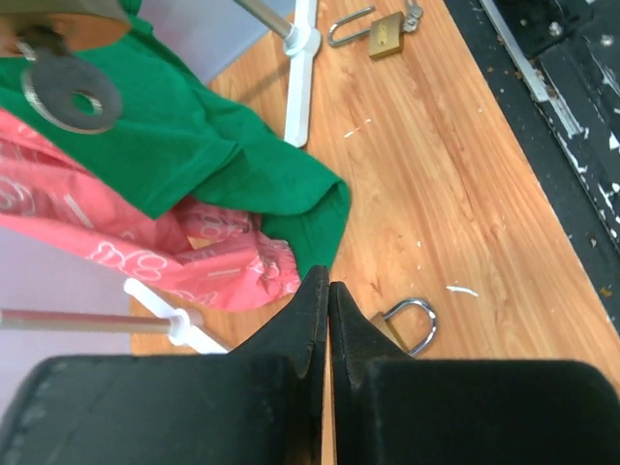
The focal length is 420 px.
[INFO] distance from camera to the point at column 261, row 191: 52.7 cm
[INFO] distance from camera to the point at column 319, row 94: 61.9 cm
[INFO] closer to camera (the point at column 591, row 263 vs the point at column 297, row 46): the point at column 591, row 263
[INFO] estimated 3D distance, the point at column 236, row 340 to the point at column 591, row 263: 44.7 cm
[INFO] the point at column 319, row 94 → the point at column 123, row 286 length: 50.8 cm
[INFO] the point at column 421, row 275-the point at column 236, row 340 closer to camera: the point at column 421, row 275
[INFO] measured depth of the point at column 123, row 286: 80.1 cm
